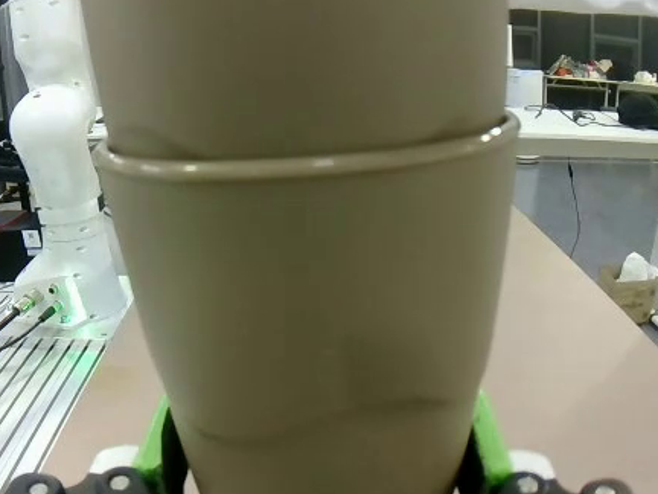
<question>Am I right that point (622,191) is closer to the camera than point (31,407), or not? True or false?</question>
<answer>False.</answer>
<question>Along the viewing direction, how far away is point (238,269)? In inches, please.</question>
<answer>2.7 inches.</answer>
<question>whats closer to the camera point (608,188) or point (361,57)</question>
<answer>Point (361,57).</answer>
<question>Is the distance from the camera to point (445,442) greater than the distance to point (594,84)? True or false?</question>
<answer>False.</answer>
